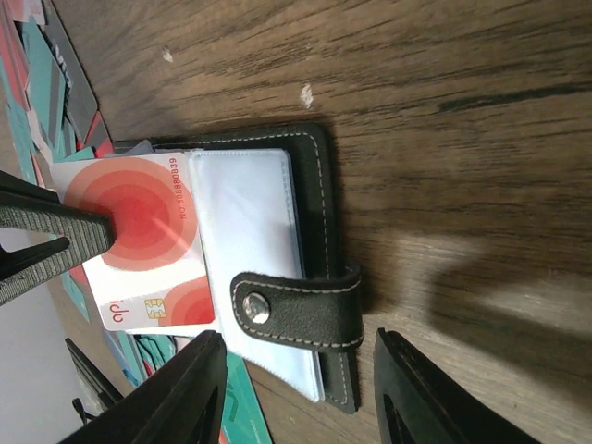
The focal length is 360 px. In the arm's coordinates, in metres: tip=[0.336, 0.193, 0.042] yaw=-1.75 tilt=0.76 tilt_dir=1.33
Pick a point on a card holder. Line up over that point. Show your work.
Card holder: pixel (315, 314)
Going straight down, the gripper lands at: (316, 339)
Error right in the image ~ -0.001 m
Error up in the image ~ 0.008 m
Image right, in the arm's axes = (cos(yaw), sin(yaw)) = (cos(-1.75), sin(-1.75)) = (-0.178, -0.984)
Image up, in the arm's axes = (-sin(yaw), cos(yaw)) = (0.984, -0.178)
Move = error right * image right + error up * image up = -0.001 * (-0.178, -0.984) + 0.008 * (0.984, -0.178) = (0.008, 0.000) m
Target = tip + move = (0.336, 0.193) + (0.008, 0.000) = (0.344, 0.193) m
Length of the move = sqrt(0.008**2 + 0.000**2) = 0.008 m
Lined up before the move (within 0.02 m)? 0.008 < 0.02, so yes
